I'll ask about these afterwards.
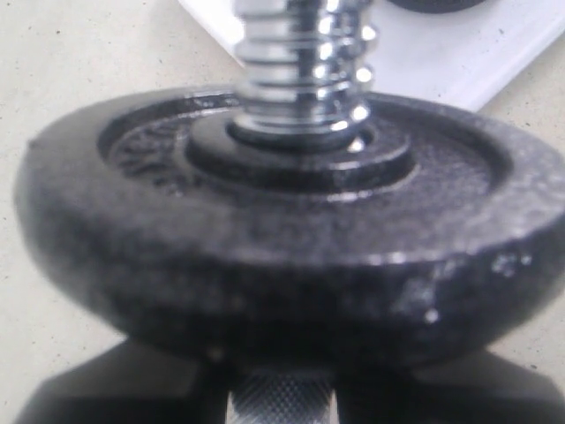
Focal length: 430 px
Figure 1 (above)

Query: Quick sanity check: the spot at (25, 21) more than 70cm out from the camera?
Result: No.
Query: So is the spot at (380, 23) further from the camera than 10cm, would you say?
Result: Yes.
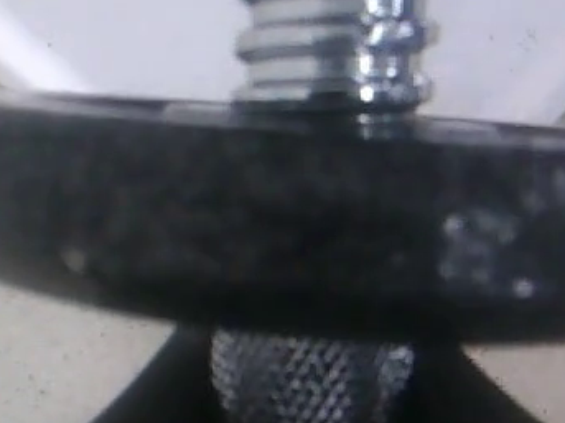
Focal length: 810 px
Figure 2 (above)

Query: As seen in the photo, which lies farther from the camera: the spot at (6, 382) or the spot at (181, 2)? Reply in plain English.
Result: Of the spot at (6, 382) and the spot at (181, 2), the more remote from the camera is the spot at (181, 2).
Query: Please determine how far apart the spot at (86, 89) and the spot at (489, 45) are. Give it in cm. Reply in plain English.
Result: The spot at (86, 89) and the spot at (489, 45) are 13.7cm apart.
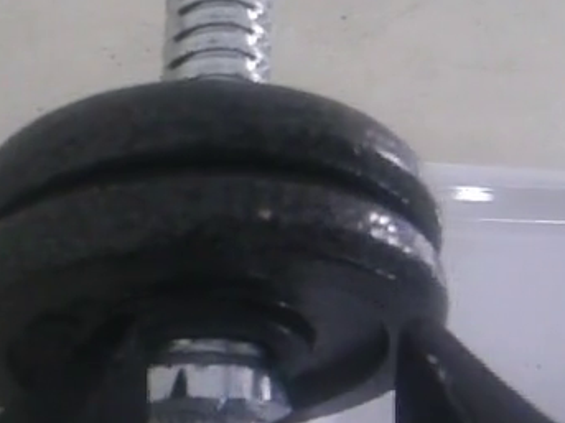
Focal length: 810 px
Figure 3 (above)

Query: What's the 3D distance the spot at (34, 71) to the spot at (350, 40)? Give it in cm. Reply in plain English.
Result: The spot at (34, 71) and the spot at (350, 40) are 10.0cm apart.
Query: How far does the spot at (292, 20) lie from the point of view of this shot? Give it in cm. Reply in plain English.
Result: The estimated depth of the spot at (292, 20) from the camera is 25.5cm.
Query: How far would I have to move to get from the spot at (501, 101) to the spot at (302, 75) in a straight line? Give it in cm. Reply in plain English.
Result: Going straight from the spot at (501, 101) to the spot at (302, 75) covers 7.2cm.
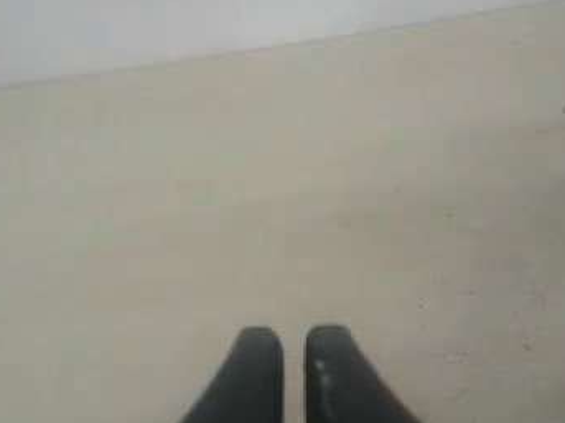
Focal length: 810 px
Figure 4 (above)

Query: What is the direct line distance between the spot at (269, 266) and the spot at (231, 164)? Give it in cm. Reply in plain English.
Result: Measured point to point, the spot at (269, 266) and the spot at (231, 164) are 11.2cm apart.
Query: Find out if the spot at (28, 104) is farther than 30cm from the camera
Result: Yes.
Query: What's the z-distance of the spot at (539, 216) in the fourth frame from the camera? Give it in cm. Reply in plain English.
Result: The spot at (539, 216) in the fourth frame has a depth from the camera of 44.4cm.
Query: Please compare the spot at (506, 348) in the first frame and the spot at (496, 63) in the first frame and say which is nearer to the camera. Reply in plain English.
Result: Of the spot at (496, 63) in the first frame and the spot at (506, 348) in the first frame, the one nearer the lens is the spot at (506, 348) in the first frame.
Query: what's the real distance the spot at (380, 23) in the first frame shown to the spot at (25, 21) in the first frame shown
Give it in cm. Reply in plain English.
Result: The vector from the spot at (380, 23) in the first frame shown to the spot at (25, 21) in the first frame shown has a length of 25.6cm.
